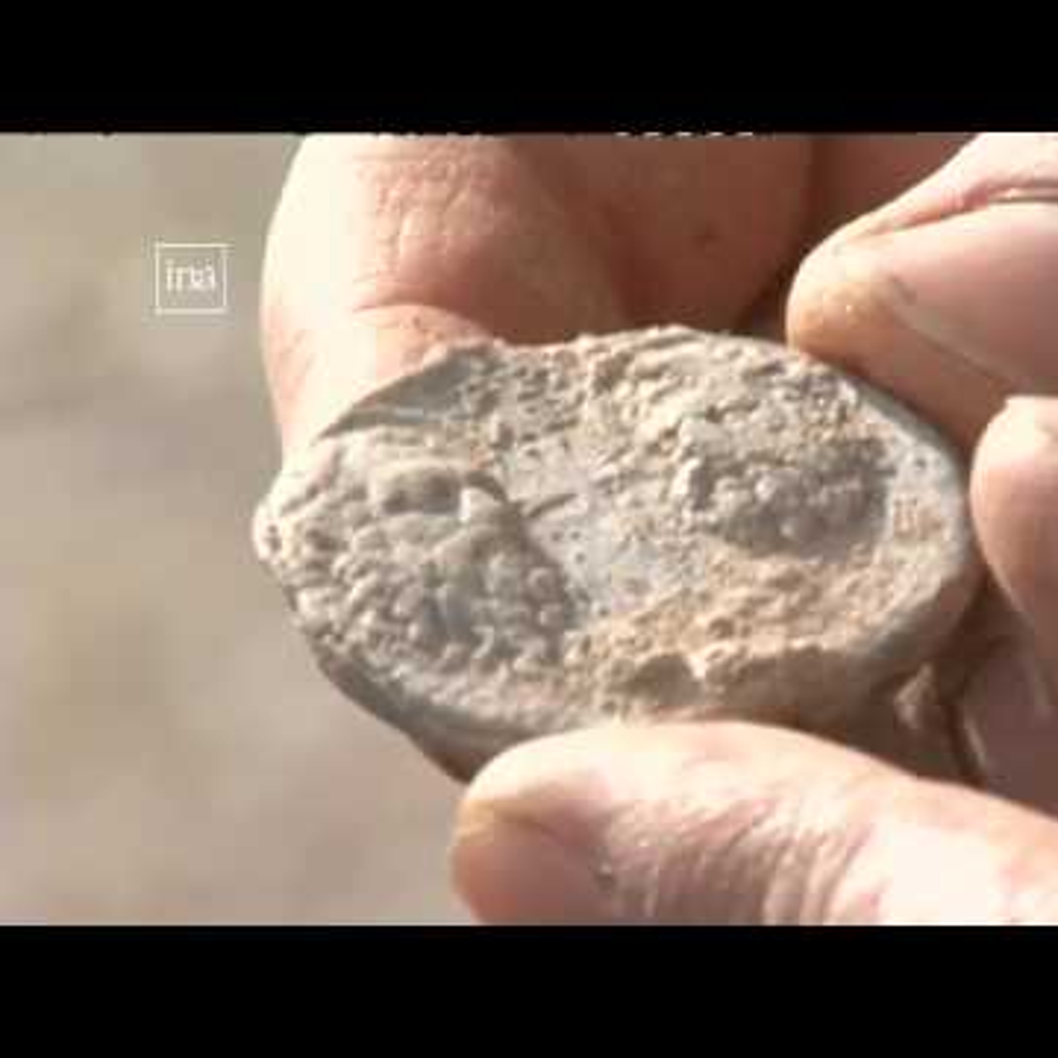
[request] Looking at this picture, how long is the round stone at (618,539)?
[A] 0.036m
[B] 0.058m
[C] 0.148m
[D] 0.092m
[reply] [A]
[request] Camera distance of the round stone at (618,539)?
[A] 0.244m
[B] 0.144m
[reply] [B]
